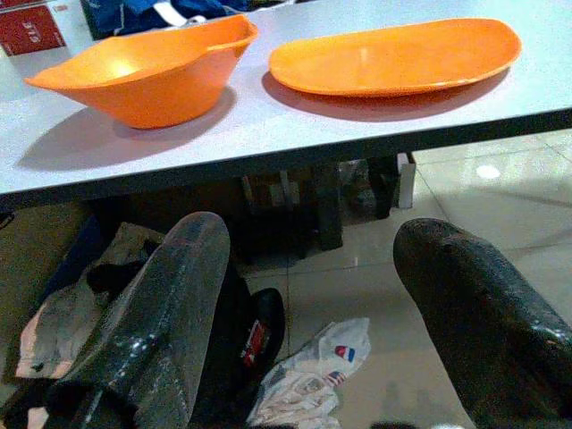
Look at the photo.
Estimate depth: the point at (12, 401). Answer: 660 millimetres from the camera.
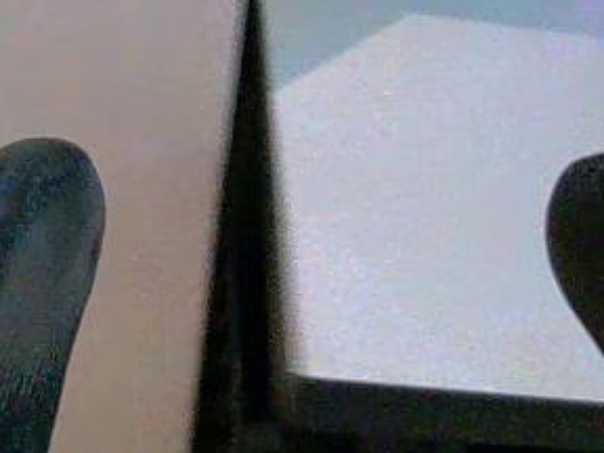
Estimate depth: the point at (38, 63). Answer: 269 millimetres from the camera.
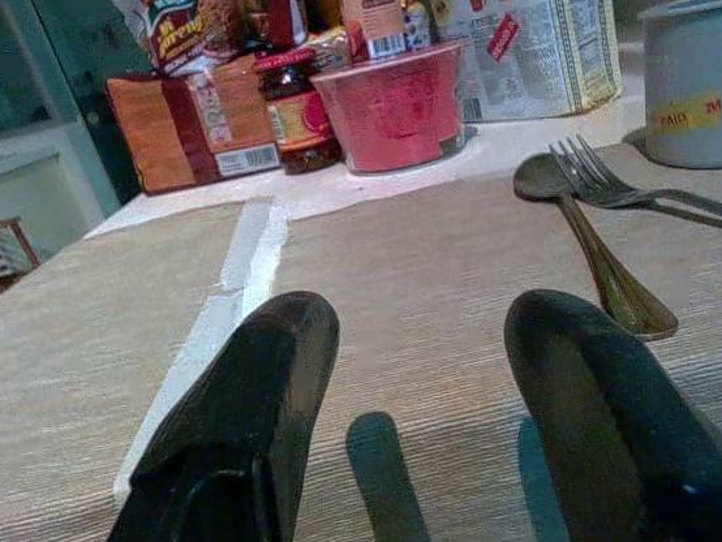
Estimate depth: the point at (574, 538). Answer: 79 millimetres from the camera.
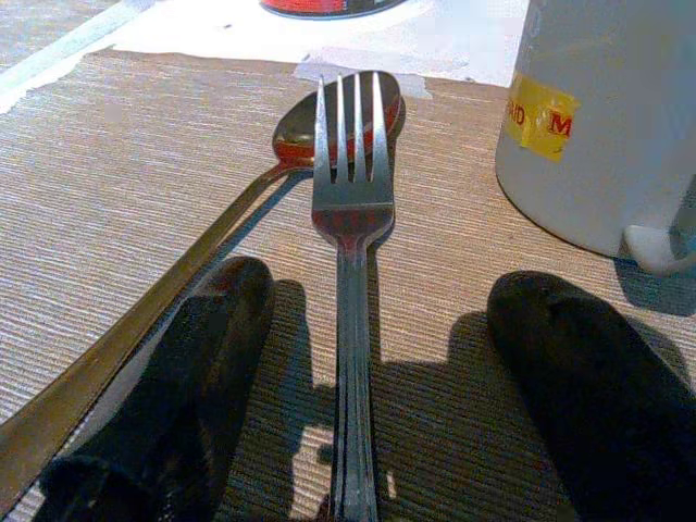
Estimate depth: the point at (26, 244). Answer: 137 millimetres from the camera.
